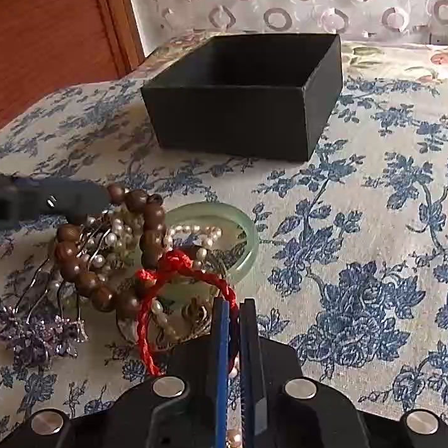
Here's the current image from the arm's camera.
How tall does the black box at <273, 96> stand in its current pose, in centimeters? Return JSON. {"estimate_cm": 5.7}
